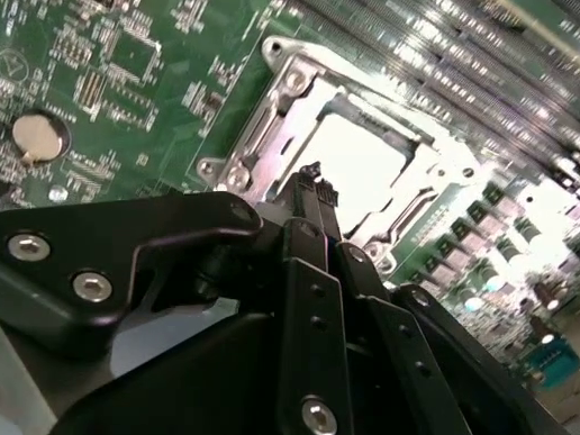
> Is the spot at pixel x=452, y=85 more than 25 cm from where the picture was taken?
no
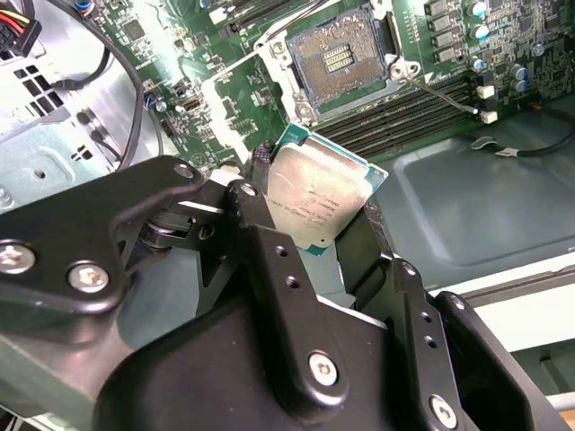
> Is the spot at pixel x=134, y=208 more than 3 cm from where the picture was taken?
yes
